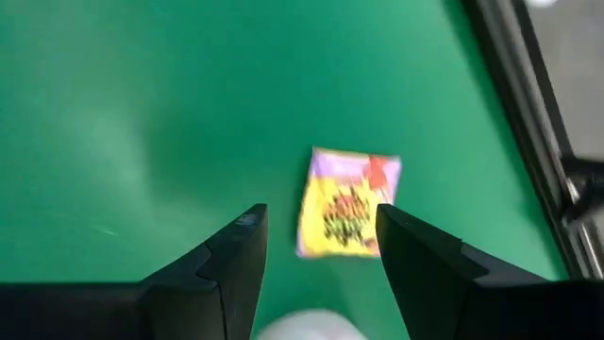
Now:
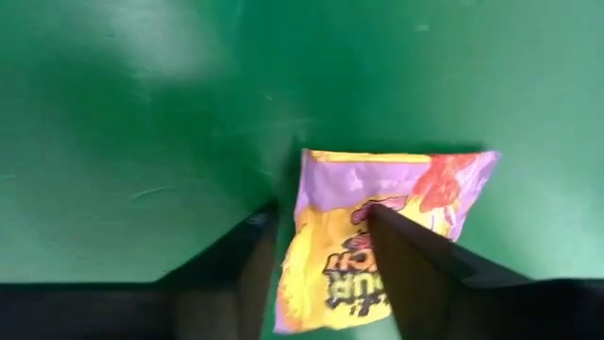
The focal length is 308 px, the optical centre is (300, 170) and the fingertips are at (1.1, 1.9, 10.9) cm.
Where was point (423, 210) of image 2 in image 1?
[371, 188]
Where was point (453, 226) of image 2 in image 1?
[387, 200]
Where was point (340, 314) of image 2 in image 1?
[333, 242]
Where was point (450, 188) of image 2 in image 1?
[381, 176]
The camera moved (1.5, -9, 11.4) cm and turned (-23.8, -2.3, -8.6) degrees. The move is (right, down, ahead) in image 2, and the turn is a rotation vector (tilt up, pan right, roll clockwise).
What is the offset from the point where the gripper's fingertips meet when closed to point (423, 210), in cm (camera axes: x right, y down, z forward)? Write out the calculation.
In image 1: (371, 188)
Lens distortion: small
Without the rotation = (371, 188) rotated by (23.8, 2.3, 8.6) degrees = (395, 68)
Parallax in y = 68 − 210 = -142 px
Pixels from centre = 68 − 170 = -102 px
Depth = (focal length × move down − pixels from centre × move ahead) / parallax = (308 × (-9) − (-102) × 11.4) / (-142) = (-2772 − (-1162.8)) / (-142) = -1609.2 / (-142) = 11.3 cm
Right of the camera = (x − centre x) × depth / focal length = (423 − 300) × 11.3 / 308 = 4.5 cm
Down from the camera = (y − centre y) × depth / focal length = (210 − 170) × 11.3 / 308 = 1.5 cm
Offset = (right, down, depth) − fingertips = (4.5, 1.5, 11.3) − (1.1, 1.9, 10.9) = (3.4, -0.4, 0.4) cm
Between the fingers? maybe
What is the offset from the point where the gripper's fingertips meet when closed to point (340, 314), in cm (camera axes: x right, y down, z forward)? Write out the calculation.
In image 1: (333, 242)
Lens distortion: small
Without the rotation = (333, 242) rotated by (23.8, 2.3, 8.6) degrees = (344, 118)
Parallax in y = 118 − 314 = -196 px
Pixels from centre = 118 − 170 = -52 px
Depth = (focal length × move down − pixels from centre × move ahead) / parallax = (308 × (-9) − (-52) × 11.4) / (-196) = (-2772 − (-592.8)) / (-196) = -2179.2 / (-196) = 11.1 cm
Right of the camera = (x − centre x) × depth / focal length = (340 − 300) × 11.1 / 308 = 1.4 cm
Down from the camera = (y − centre y) × depth / focal length = (314 − 170) × 11.1 / 308 = 5.2 cm
Offset = (right, down, depth) − fingertips = (1.4, 5.2, 11.1) − (1.1, 1.9, 10.9) = (0.3, 3.3, 0.2) cm
Between the fingers? no
